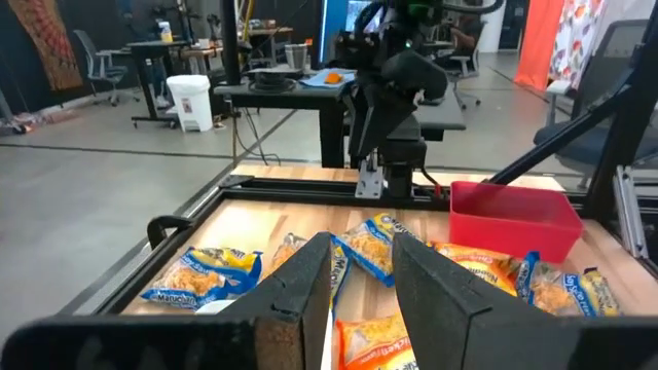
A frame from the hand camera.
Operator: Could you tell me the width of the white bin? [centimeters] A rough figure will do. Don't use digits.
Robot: Forty-one centimetres
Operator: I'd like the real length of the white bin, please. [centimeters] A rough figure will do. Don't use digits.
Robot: Sixty-three centimetres
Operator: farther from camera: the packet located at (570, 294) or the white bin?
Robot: The white bin
